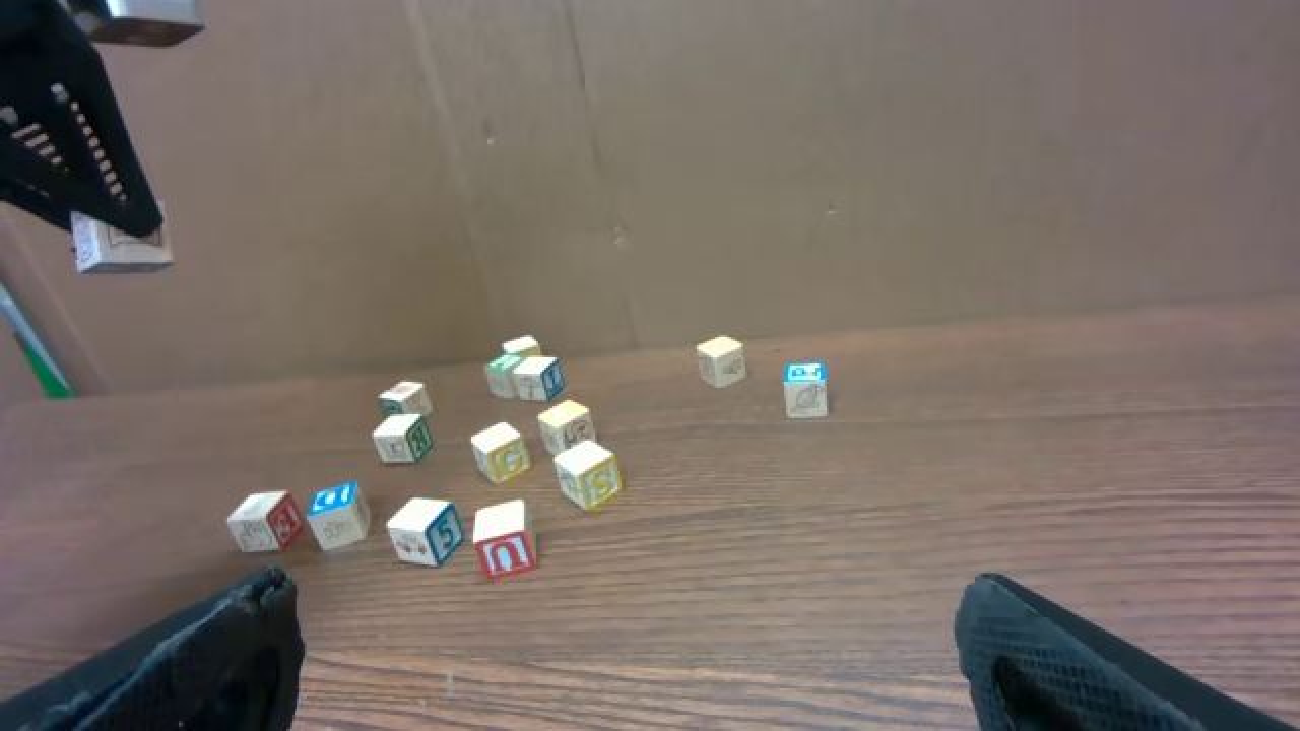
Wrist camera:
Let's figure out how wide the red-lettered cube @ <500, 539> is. About 32mm.
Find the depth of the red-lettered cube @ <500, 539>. About 374mm.
